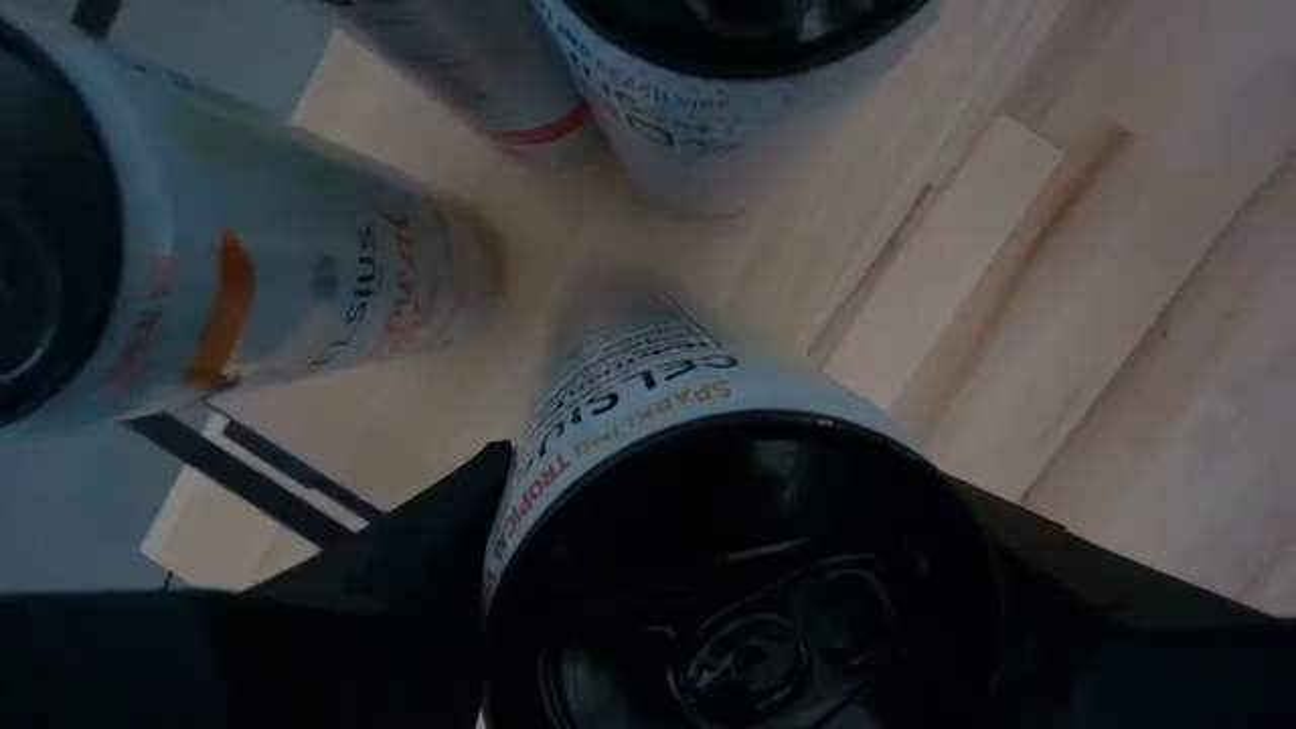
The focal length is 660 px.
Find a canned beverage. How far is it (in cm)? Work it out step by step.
Pixel: (740, 574)
Edges: (503, 505), (962, 505)
Size in the image = 962 − 503 = 459 px
True size ≈ 5.3 cm
Distance from the camera = focal length × true size ÷ size in the image = 660 × 5.3 ÷ 459 = 7.6 cm
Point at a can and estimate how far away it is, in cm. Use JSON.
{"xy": [231, 260], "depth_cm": 9.2}
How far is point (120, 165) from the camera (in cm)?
7.7
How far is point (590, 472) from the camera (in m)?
0.068
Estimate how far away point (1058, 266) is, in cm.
35.8
